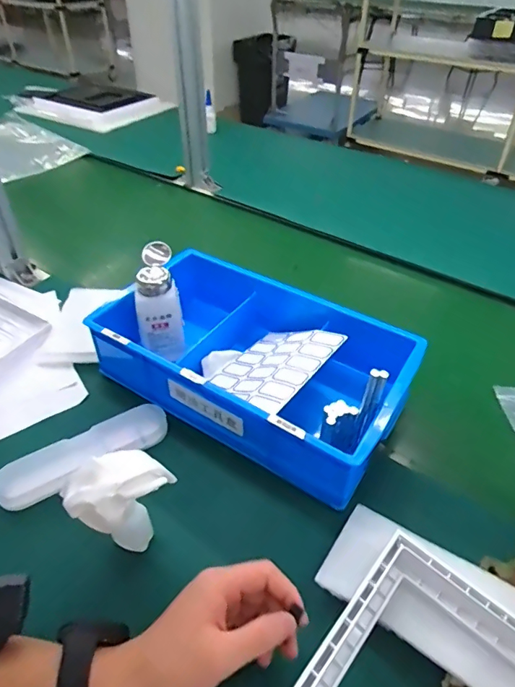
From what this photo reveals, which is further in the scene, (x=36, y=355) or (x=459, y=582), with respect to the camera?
(x=36, y=355)

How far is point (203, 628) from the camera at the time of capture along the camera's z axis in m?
0.337

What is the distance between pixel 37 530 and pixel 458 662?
14.83 inches

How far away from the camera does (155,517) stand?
0.467 metres

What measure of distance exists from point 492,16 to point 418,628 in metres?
2.648

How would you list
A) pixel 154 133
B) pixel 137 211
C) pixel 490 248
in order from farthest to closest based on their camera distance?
pixel 154 133 > pixel 137 211 > pixel 490 248

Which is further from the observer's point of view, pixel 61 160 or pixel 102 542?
pixel 61 160

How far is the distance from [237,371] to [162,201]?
601mm

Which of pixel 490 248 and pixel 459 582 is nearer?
pixel 459 582

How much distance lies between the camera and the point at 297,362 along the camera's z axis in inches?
20.76

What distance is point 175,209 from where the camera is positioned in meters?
1.035

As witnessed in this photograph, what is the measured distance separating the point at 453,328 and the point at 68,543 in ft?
1.970

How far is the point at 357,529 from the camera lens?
42.6 cm

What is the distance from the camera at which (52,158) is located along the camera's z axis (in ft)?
3.716

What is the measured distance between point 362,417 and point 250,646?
21.9 cm

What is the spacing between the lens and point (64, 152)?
3.721 ft

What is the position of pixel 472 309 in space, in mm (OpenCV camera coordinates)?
(337, -54, 727)

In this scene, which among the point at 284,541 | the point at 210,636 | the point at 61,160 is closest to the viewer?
the point at 210,636

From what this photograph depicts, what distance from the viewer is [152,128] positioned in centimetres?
138.4

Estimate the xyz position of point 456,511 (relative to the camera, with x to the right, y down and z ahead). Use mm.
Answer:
(222, 186, 530)

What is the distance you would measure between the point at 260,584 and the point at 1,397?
38.2cm

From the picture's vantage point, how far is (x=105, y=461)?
36.0 centimetres

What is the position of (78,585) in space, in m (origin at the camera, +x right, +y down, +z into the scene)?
(-0.158, 0.213, 0.427)
